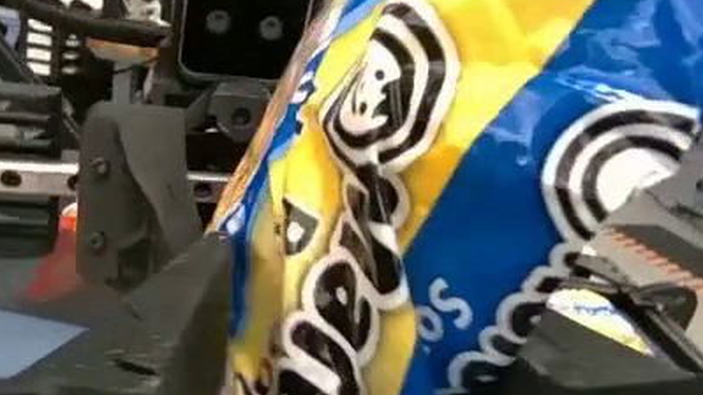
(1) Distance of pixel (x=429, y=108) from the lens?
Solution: Approximately 3.0 in.
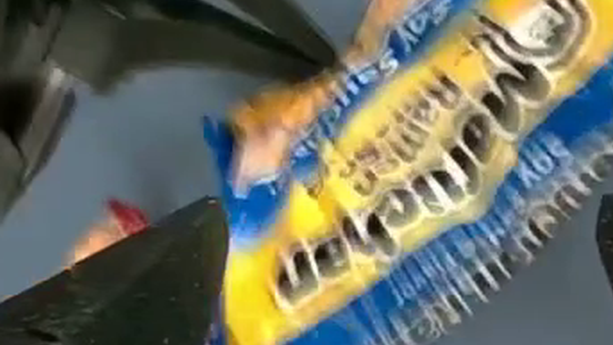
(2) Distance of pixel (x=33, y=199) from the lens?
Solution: Approximately 11.4 in.
